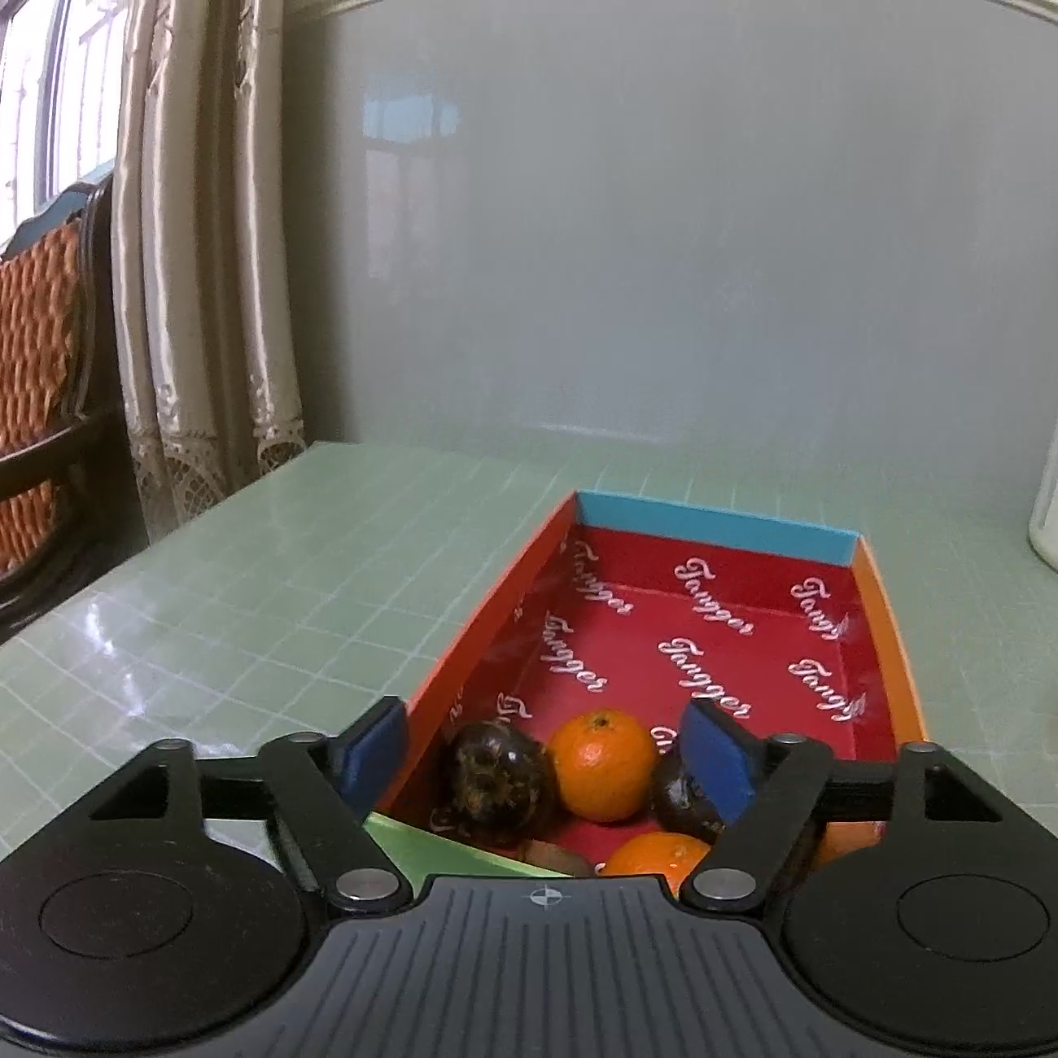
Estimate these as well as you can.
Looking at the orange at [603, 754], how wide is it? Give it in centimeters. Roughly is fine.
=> The estimated width of the orange at [603, 754] is 4 centimeters.
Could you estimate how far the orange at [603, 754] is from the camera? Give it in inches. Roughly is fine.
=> In this image, the depth of the orange at [603, 754] is roughly 8 inches.
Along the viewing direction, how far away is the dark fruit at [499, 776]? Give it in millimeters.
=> In this image, the depth of the dark fruit at [499, 776] is roughly 191 millimeters.
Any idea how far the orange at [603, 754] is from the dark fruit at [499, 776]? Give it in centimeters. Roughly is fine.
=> The real-world distance between the orange at [603, 754] and the dark fruit at [499, 776] is approximately 4 centimeters.
